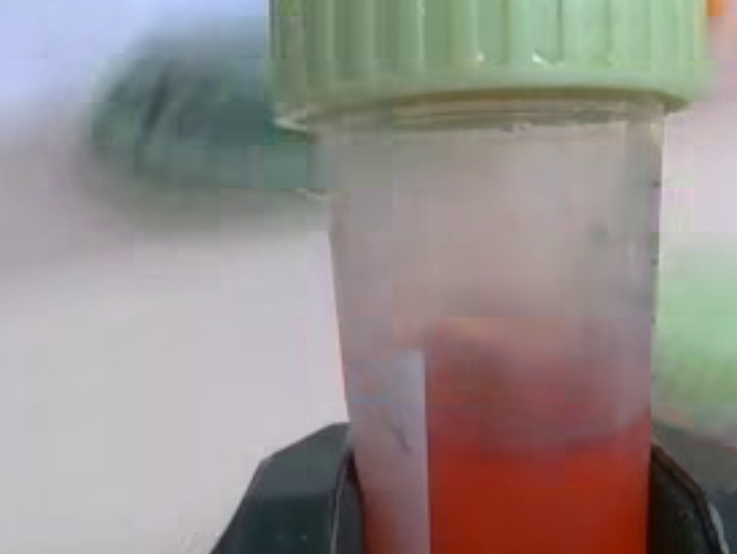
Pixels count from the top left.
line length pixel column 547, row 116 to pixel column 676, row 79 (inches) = 0.4
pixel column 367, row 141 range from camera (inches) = 3.0
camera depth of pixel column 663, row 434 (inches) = 3.4
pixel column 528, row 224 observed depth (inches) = 2.9
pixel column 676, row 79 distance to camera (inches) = 3.0
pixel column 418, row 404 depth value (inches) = 3.1
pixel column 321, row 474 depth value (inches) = 3.3
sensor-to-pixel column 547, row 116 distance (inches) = 2.9
